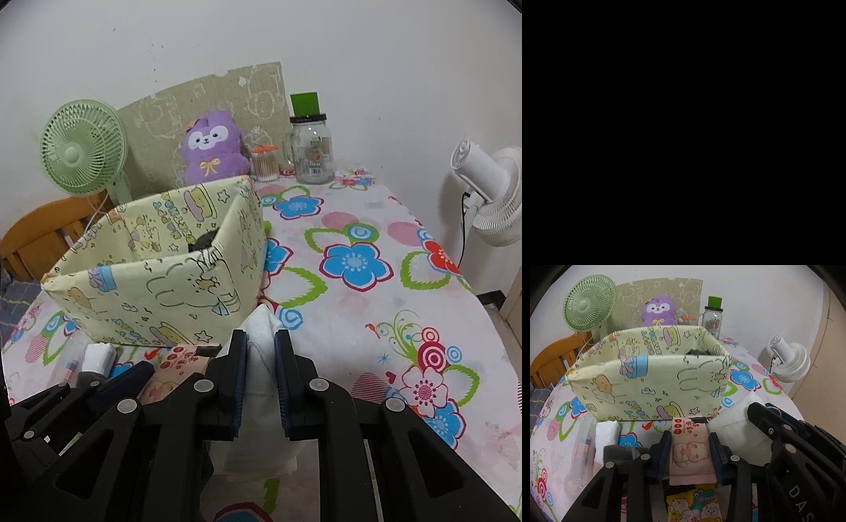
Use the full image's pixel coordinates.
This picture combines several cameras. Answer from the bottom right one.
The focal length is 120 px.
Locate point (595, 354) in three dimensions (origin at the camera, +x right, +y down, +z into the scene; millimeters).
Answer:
(-150, -79, 141)

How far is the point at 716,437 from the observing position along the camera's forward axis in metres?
0.11

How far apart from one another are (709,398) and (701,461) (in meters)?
0.07

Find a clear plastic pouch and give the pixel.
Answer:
(581, 451)

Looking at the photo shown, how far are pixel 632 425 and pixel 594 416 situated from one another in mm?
63

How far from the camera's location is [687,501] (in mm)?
86

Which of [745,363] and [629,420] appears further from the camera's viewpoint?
[745,363]

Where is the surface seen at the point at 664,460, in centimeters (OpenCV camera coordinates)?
(-1.8, 4.2, 8.2)

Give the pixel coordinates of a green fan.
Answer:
[589, 304]

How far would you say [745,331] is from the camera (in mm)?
544

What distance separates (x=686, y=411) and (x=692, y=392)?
0.109 feet

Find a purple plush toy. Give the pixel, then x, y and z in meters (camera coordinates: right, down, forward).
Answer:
(658, 311), at (-0.115, -0.346, 0.350)

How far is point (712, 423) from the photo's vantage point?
0.442 ft

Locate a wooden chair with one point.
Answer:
[556,358]

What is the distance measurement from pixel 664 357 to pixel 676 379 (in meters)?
0.03

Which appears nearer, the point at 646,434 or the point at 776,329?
the point at 646,434

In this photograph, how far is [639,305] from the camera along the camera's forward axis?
1.247 ft

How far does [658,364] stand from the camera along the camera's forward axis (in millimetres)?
100

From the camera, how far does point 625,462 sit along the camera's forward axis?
72 millimetres

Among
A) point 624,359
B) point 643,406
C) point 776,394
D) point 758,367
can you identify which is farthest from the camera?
point 758,367

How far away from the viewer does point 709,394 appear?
13.8 centimetres

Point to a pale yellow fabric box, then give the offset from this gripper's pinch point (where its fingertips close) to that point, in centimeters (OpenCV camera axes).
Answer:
[648,383], offset (-4.0, -5.4, -1.6)

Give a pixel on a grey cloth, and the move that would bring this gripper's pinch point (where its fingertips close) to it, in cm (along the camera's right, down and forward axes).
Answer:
[618,453], offset (-6.9, 1.4, -3.3)
